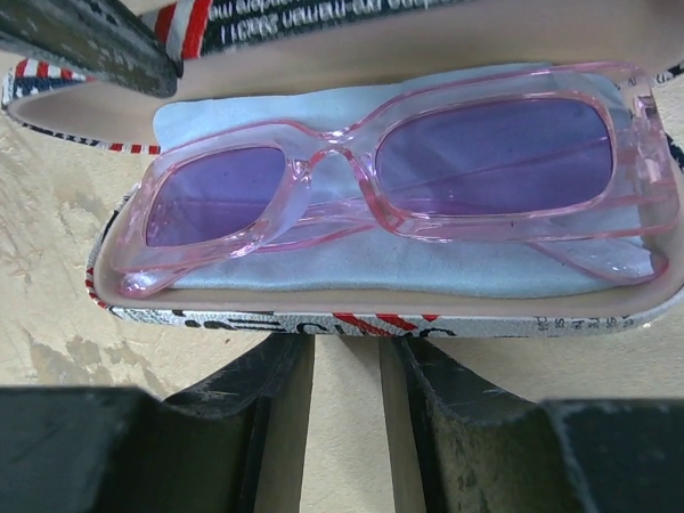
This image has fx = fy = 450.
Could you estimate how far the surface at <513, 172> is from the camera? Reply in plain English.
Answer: The depth is 3.7 in.
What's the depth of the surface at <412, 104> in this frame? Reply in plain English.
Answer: That's 3.9 in.
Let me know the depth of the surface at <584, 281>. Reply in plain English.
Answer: I'd estimate 3.4 in.
